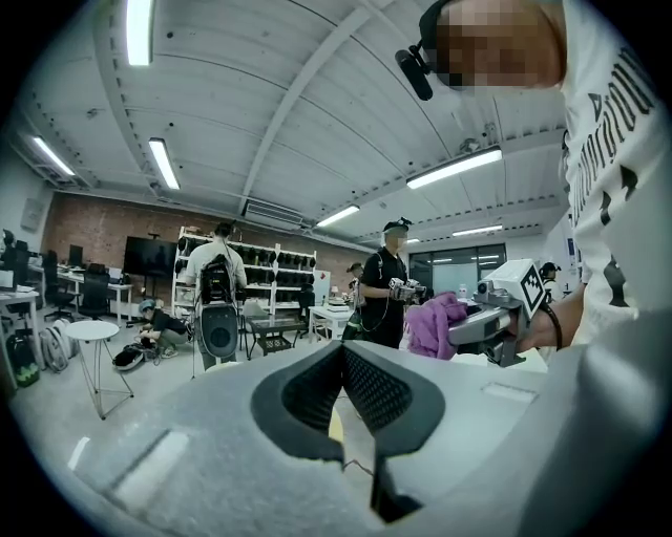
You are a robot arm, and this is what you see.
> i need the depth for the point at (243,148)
1722 millimeters, roughly.
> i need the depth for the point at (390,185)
2482 millimeters, roughly.
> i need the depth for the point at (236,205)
3321 millimeters, roughly.
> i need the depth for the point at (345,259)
5579 millimeters, roughly.
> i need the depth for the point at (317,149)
1861 millimeters, roughly.
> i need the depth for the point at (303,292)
3291 millimeters, roughly.
